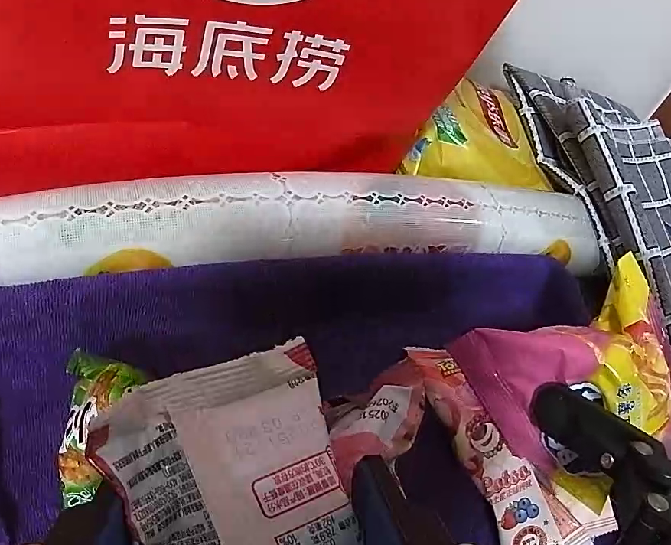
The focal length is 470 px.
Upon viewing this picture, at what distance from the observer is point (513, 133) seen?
0.34m

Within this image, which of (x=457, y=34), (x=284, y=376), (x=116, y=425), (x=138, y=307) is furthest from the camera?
(x=457, y=34)

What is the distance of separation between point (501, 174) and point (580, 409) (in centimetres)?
19.5

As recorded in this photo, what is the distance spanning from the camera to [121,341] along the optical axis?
0.521 ft

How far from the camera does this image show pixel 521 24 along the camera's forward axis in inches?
13.13

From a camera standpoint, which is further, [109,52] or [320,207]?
[320,207]

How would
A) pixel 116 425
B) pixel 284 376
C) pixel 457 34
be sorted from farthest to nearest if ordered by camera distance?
pixel 457 34, pixel 284 376, pixel 116 425

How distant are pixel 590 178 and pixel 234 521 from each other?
1.049 feet

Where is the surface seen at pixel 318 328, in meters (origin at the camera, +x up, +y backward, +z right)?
(-0.025, -0.205, -0.007)

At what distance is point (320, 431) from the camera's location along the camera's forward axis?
0.11m

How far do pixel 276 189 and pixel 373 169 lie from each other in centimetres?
8.5

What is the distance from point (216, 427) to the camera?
0.10 metres

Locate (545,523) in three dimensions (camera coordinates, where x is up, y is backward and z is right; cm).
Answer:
(-9.6, -16.0, 9.2)

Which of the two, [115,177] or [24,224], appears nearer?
[24,224]

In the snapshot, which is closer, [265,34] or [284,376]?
[284,376]

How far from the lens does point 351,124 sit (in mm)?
217

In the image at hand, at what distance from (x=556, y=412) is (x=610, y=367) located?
2.5cm

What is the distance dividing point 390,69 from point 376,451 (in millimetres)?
157

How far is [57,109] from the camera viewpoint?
159 millimetres

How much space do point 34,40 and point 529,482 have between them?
0.845ft

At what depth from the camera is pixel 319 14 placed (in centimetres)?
16.4

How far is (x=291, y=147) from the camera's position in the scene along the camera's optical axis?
218 millimetres

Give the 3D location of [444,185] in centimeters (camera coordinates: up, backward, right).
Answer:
(4.5, -23.2, 5.6)
